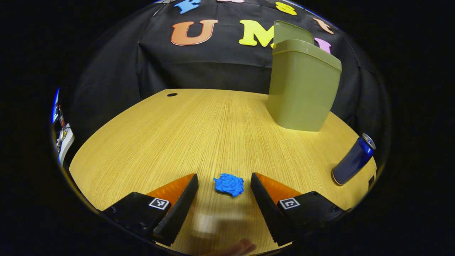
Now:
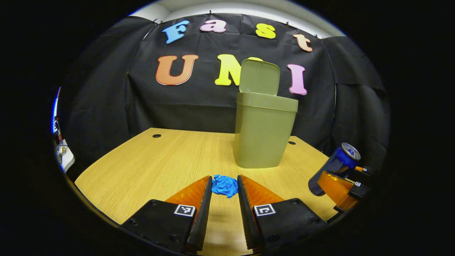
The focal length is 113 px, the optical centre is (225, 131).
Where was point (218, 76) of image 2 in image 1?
[242, 37]
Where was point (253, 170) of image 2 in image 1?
[297, 132]
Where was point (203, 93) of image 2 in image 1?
[226, 51]
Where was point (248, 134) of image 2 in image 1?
[293, 85]
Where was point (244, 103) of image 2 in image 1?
[289, 49]
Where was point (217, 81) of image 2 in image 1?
[241, 41]
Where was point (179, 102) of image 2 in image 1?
[199, 61]
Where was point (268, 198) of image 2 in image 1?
on the gripper
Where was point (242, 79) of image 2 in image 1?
[276, 35]
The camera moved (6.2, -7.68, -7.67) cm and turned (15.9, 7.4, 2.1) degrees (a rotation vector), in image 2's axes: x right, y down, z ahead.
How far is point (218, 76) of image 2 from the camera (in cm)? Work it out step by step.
Same point in image 1: (242, 37)
Lens distortion: too large to triangulate
Depth by eye: about 66.8 cm
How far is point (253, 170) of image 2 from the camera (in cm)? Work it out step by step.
Same point in image 1: (297, 132)
Lens distortion: too large to triangulate
Depth by eye: about 35.7 cm
